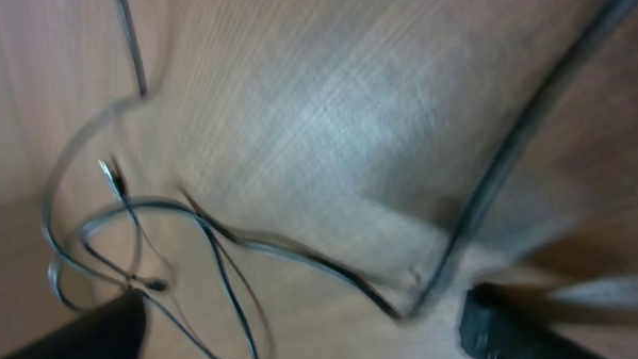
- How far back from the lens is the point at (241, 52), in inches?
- Approx. 5.0 inches.
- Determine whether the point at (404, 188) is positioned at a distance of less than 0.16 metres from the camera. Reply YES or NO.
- YES.
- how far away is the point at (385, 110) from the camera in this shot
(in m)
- Approx. 0.096 metres.
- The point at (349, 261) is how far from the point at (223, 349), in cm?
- Approx. 18.6 centimetres.
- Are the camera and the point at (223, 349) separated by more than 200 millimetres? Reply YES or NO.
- YES.
